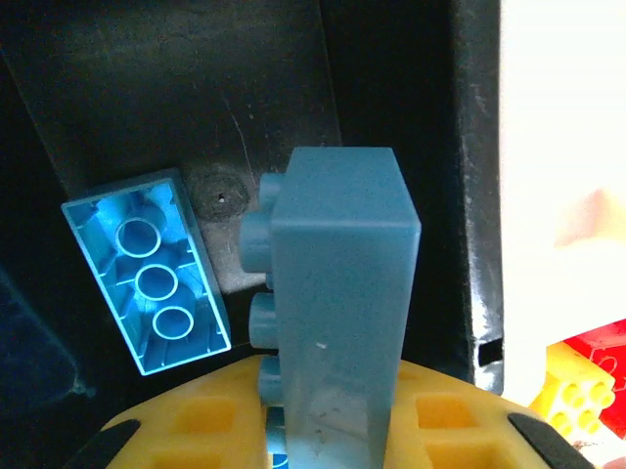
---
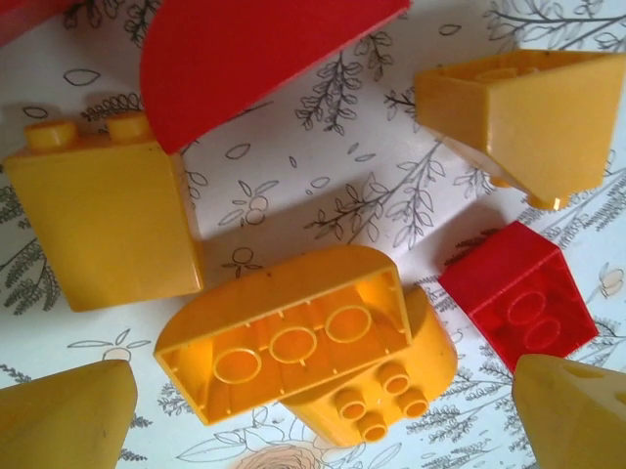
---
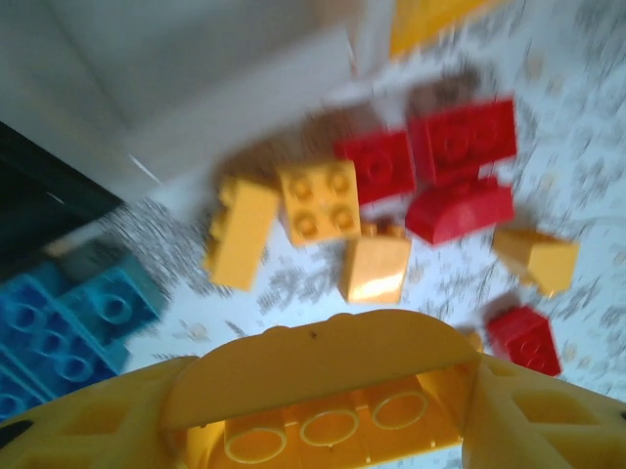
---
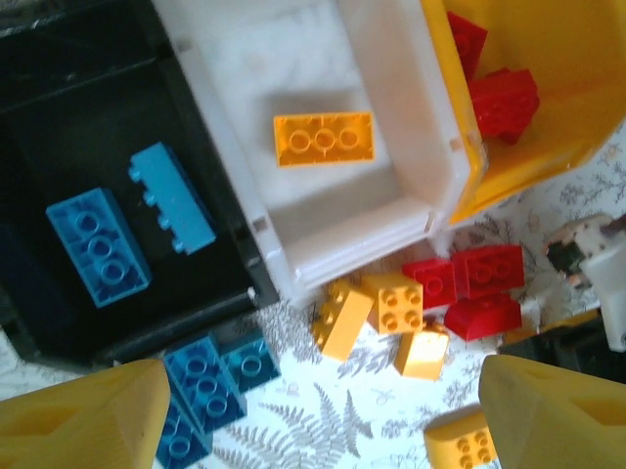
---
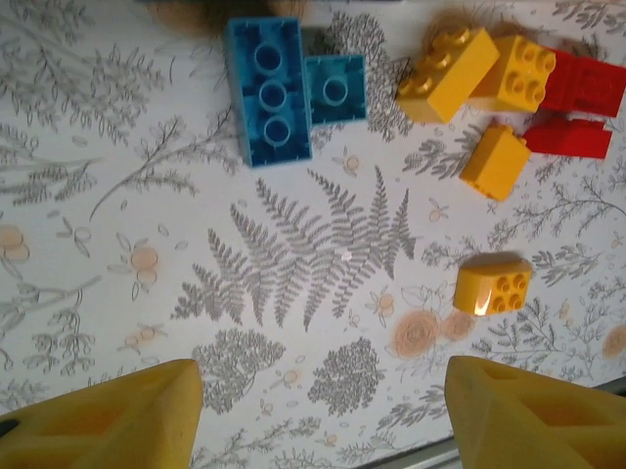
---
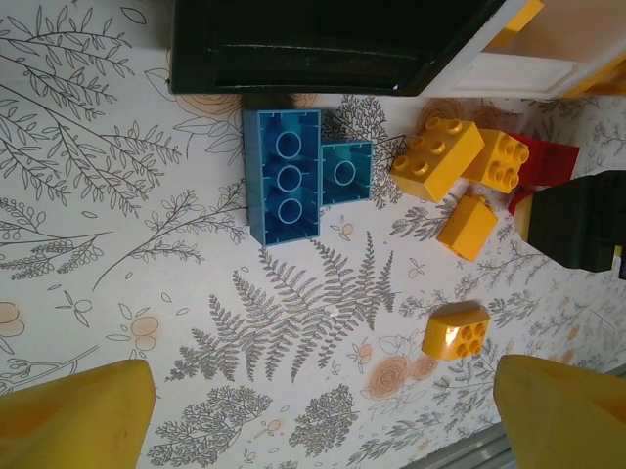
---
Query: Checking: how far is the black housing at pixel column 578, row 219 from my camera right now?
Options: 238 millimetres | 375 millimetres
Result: 238 millimetres
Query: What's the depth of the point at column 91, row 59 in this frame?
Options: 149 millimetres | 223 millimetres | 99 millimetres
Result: 149 millimetres
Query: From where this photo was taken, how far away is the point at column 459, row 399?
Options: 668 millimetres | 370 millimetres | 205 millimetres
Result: 370 millimetres
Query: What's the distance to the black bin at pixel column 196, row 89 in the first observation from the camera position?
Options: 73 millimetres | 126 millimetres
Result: 126 millimetres
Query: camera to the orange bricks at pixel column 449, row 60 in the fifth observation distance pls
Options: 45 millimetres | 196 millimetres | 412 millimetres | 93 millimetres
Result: 196 millimetres
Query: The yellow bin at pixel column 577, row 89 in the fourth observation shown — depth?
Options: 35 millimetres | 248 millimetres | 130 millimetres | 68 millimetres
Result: 248 millimetres
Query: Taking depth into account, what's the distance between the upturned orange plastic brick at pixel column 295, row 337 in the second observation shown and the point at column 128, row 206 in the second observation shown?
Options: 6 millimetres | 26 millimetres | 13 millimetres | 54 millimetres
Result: 54 millimetres
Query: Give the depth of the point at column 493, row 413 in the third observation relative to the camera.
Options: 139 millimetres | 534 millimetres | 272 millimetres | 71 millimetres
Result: 71 millimetres
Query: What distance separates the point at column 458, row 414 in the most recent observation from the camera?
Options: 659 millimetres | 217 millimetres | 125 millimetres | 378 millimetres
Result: 378 millimetres
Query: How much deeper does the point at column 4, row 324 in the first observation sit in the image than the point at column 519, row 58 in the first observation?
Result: 23 millimetres.
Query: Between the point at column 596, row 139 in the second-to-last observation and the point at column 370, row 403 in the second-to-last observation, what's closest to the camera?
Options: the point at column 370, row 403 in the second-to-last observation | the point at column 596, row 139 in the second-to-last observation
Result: the point at column 596, row 139 in the second-to-last observation
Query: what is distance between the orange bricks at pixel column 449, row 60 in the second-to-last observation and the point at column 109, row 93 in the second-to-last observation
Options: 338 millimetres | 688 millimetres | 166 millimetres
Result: 166 millimetres
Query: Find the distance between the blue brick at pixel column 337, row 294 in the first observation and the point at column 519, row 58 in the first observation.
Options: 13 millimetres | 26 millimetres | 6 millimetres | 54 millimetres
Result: 54 millimetres
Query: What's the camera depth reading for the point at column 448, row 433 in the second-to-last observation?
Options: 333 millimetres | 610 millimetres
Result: 333 millimetres
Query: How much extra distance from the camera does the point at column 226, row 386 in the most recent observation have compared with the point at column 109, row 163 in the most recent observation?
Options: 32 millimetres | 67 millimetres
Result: 67 millimetres
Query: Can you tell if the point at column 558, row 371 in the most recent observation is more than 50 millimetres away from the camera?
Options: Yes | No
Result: Yes
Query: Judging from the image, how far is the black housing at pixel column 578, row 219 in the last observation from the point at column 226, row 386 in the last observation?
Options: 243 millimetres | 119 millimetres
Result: 243 millimetres
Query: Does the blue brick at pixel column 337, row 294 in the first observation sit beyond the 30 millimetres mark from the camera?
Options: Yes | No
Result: Yes
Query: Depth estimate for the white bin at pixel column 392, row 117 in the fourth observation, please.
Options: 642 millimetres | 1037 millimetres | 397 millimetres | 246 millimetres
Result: 246 millimetres
